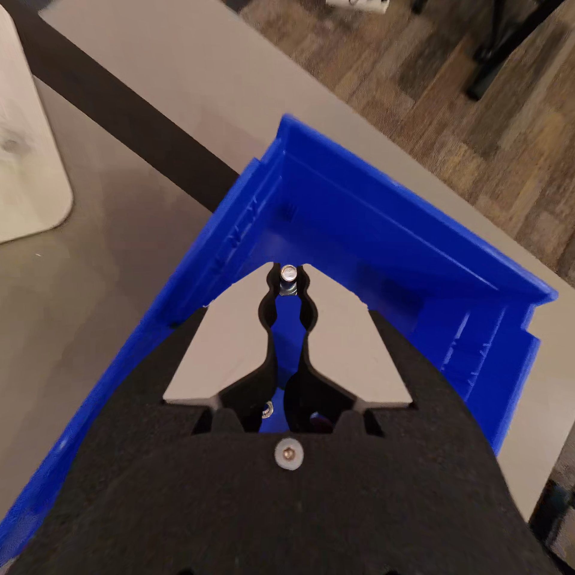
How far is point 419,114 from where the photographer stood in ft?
3.66

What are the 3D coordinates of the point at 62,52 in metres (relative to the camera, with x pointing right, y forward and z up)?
(-0.212, 0.227, 0.221)

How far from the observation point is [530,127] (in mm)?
1197

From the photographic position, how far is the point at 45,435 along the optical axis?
198 mm

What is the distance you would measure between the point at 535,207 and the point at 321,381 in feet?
5.47

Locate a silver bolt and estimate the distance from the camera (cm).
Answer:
(288,274), 12.8 cm

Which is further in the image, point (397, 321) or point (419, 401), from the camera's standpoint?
point (397, 321)

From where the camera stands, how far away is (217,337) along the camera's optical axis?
8.0cm

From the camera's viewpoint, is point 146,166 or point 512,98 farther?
point 512,98

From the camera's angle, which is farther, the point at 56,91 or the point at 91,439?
the point at 56,91

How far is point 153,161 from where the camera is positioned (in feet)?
0.76

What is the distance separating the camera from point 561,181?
1.20m

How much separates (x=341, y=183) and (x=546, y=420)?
339 millimetres

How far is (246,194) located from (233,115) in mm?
157

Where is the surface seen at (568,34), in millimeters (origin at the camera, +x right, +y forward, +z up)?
(1494, 1283, 1343)

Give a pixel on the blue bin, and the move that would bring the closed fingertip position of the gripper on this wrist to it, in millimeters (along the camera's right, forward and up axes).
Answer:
(358,224), offset (57, 57, 41)

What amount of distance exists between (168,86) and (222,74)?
0.182 ft

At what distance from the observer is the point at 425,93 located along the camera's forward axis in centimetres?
113.0

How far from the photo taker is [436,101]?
44.65 inches
